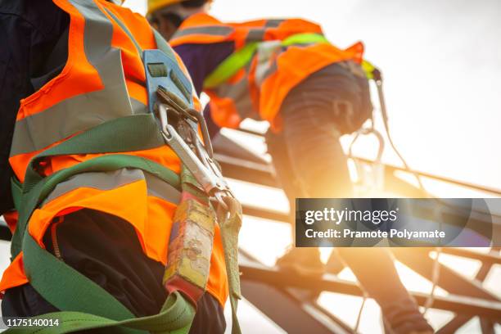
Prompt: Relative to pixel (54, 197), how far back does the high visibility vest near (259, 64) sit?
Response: 1.17 metres

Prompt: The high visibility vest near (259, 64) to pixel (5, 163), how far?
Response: 1.20 metres

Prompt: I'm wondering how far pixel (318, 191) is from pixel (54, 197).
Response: 1.02 metres

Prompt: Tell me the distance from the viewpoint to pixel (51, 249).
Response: 1.76 metres

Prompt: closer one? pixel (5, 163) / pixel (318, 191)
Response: pixel (5, 163)

